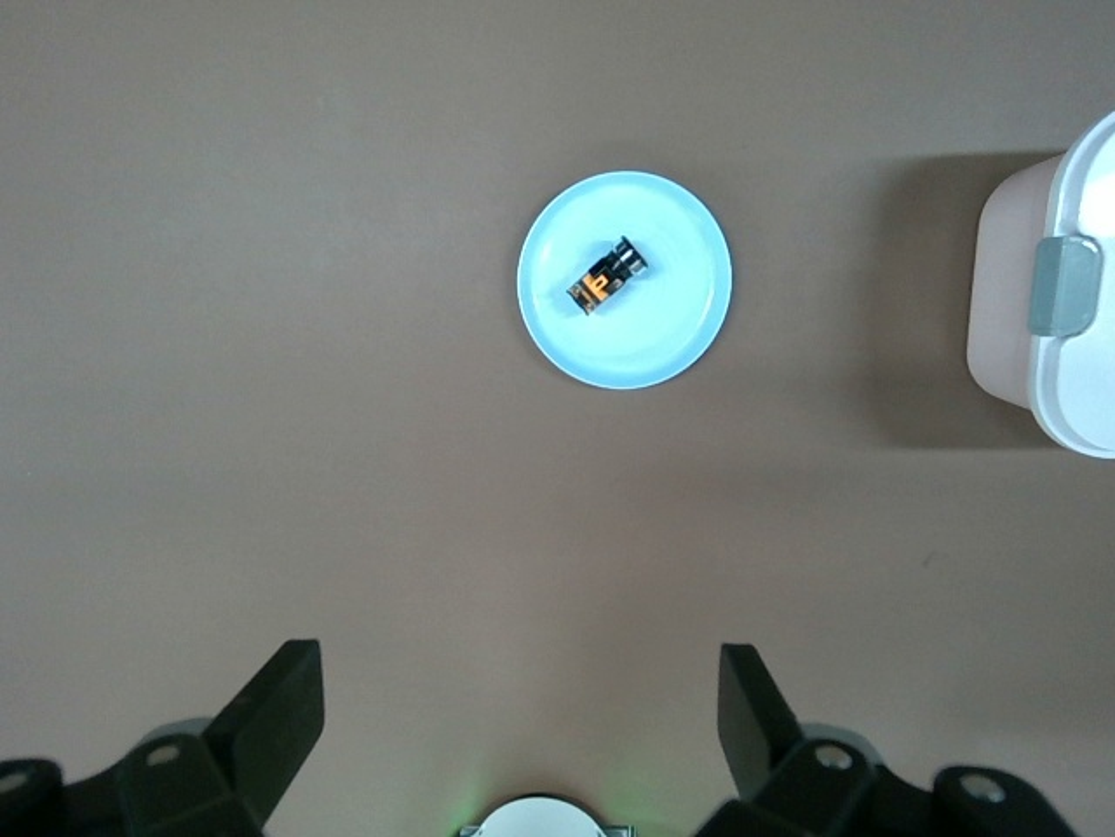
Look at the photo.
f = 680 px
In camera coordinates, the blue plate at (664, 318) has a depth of 598 millimeters.
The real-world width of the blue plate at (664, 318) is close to 184 millimeters.
